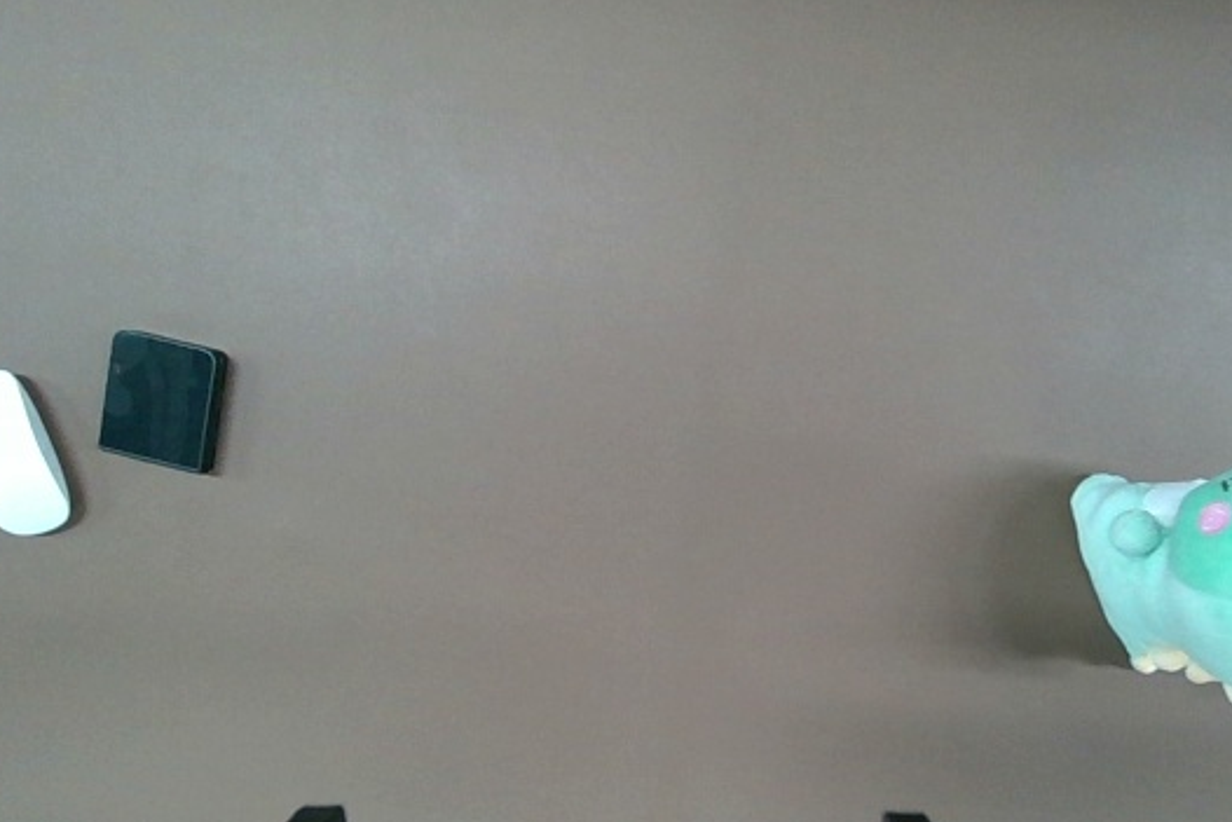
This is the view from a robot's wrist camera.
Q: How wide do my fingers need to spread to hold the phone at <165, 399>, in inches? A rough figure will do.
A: 3
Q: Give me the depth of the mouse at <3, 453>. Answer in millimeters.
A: 603
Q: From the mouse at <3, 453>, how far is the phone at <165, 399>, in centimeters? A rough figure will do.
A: 12
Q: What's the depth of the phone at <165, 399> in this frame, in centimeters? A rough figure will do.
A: 60
